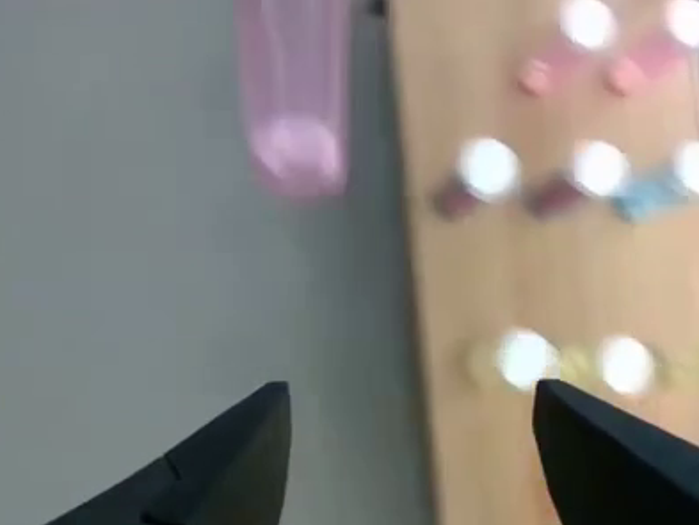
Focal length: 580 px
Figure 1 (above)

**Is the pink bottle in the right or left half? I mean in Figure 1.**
right

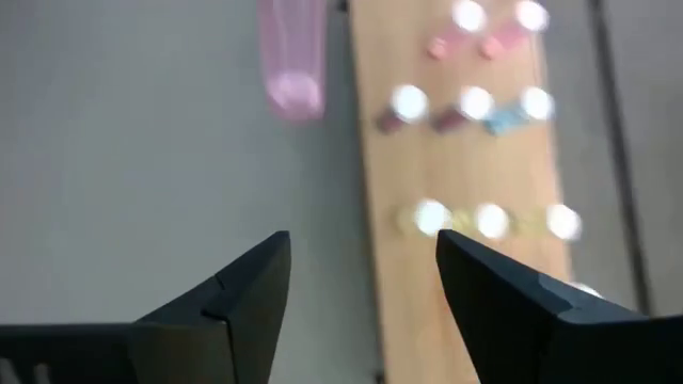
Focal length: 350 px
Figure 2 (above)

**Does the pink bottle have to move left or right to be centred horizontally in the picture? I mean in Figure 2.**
left

